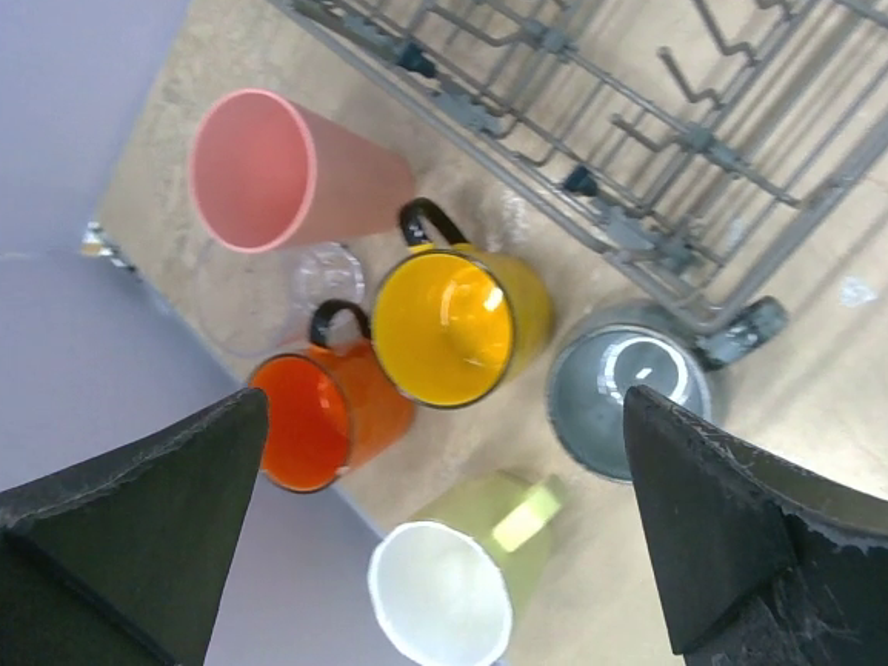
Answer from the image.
Which vertical direction in the frame gets the yellow-green cup at pixel [454, 572] over to the pink cup at pixel [282, 177]?
up
What's the sideways direction that gets the gripper in line with the pink cup at pixel [282, 177]?
left
In the camera's frame, what displacement brings the yellow mug at pixel [460, 319] to where the pink cup at pixel [282, 177] is? Give left/right, up/down and forward/back. Answer in centimeters.
left by 11.4 cm, up by 9.2 cm, back by 2.7 cm
in this photo, which way does the yellow-green cup at pixel [454, 572] have to slide to end up at the pink cup at pixel [282, 177]: right or left?
left
In the direction the gripper is pointing, would moving 2 cm leave the fingertips short of the yellow-green cup at pixel [454, 572]?
yes
